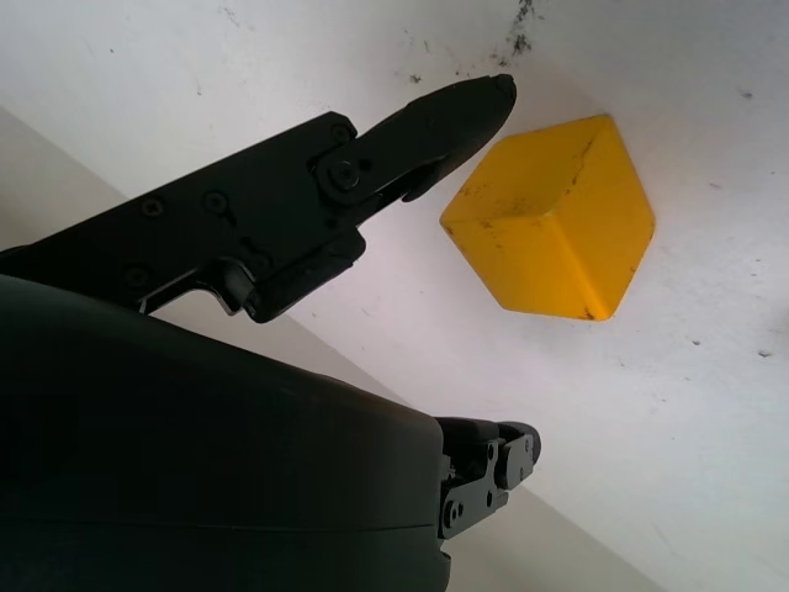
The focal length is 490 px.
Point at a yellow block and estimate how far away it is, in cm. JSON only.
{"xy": [552, 222], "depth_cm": 13.4}
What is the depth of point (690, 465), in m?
0.320
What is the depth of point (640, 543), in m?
0.582
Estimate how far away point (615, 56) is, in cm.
13.3
